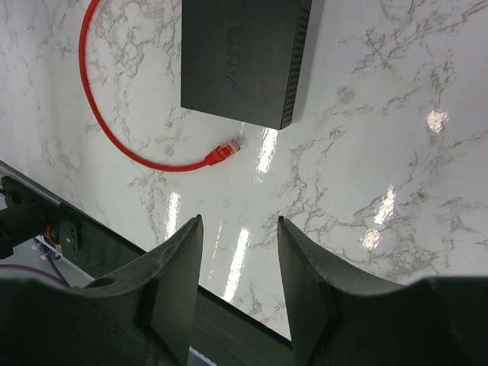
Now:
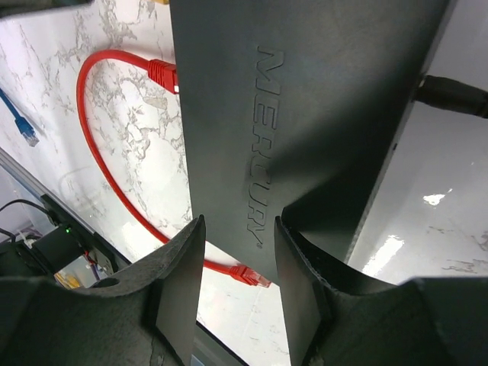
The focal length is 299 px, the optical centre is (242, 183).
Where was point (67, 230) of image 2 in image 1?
[31, 204]
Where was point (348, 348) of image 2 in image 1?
on the gripper
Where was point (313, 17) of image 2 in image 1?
out of view
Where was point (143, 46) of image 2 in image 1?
out of view
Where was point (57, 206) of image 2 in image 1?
[21, 184]
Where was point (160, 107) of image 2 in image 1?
[157, 18]
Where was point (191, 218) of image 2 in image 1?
[172, 122]
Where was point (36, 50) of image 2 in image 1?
[46, 0]
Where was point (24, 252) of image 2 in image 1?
out of view
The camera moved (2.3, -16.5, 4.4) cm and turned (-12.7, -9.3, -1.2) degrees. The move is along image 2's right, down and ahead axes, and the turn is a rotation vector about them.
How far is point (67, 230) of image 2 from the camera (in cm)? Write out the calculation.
Match in image 1: (31, 204)
Lens distortion: small
Without the rotation = (31, 204) rotated by (12.7, 9.3, 1.2) degrees = (95, 135)
Shift in y = 135 − 230 = -95 px
Pixels from centre = 135 − 183 = -48 px
Depth = (focal length × move down − pixels from centre × move ahead) / shift = (299 × (-16.5) − (-48) × 4.4) / (-95) = (-4933.5 − (-211.2)) / (-95) = -4722.3 / (-95) = 49.7 cm
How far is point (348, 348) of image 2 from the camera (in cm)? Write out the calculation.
Match in image 1: it moves with the camera, so can't triangulate
Estimated depth ≈ 5.5 cm
